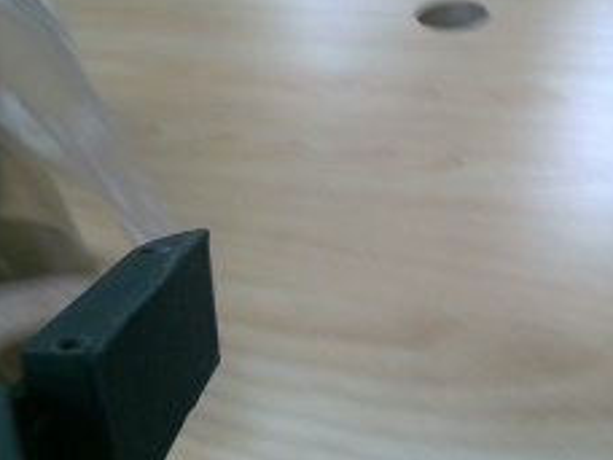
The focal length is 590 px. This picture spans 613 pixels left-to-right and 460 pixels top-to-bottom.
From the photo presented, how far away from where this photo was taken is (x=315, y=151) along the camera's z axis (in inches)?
11.87

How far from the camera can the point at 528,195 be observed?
0.821 feet

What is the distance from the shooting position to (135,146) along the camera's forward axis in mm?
332

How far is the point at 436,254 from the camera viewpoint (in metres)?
0.235

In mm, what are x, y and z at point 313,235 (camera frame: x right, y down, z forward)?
(4, 2, 258)

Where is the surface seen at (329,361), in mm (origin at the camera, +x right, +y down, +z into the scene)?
(9, 47, 209)

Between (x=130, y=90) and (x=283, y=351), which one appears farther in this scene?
(x=130, y=90)

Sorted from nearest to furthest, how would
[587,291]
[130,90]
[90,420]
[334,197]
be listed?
1. [90,420]
2. [587,291]
3. [334,197]
4. [130,90]

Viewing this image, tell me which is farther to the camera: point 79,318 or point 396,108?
point 396,108

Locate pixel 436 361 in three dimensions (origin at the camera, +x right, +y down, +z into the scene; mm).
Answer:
(46, 46, 200)

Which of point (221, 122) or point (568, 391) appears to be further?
point (221, 122)

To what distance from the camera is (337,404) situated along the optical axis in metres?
0.196

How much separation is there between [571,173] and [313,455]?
170 millimetres

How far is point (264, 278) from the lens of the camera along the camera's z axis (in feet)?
0.803

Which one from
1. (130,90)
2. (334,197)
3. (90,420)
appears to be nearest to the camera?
(90,420)

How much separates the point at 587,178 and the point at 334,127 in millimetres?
133

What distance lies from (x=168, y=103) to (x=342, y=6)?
155mm

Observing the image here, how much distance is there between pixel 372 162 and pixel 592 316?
0.130 m

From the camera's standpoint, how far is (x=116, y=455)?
0.229 ft

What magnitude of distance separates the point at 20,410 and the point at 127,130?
0.295 metres

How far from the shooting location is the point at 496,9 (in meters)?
0.390

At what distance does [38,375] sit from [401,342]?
156 millimetres

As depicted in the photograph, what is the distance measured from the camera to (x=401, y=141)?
29.5 centimetres
